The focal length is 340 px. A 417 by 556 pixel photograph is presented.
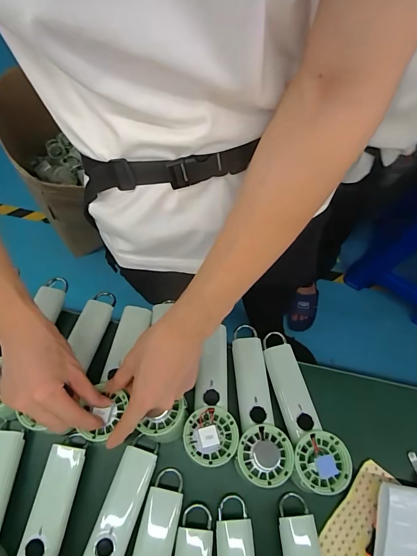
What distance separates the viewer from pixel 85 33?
195mm

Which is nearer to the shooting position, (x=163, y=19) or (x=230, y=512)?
(x=163, y=19)

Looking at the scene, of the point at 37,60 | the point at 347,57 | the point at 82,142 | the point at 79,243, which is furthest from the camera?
the point at 79,243

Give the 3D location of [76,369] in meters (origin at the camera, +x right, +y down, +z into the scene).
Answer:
(-0.142, 0.098, 0.366)

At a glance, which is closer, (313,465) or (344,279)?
(313,465)

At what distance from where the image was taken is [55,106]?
0.989 ft

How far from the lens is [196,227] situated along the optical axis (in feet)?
1.188

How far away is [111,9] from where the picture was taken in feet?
0.599

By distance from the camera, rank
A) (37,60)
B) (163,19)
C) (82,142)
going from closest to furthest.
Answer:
(163,19) < (37,60) < (82,142)

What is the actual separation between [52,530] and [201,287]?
1.044ft

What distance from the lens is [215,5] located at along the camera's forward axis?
0.184 metres

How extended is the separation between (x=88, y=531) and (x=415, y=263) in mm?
1639

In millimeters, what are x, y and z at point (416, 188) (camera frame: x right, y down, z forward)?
(687, -294, 1126)

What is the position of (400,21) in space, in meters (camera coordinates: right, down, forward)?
(0.104, -0.139, 0.185)

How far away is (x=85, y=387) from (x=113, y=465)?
12.5 centimetres

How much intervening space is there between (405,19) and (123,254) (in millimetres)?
320

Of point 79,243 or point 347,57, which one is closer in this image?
point 347,57

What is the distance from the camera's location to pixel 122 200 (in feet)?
1.143

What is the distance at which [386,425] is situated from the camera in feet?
1.547

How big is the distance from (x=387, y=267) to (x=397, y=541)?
39.52 inches

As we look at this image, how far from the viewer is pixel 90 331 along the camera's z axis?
471 mm

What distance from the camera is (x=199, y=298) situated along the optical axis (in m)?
0.325

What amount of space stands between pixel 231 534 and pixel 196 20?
1.585ft
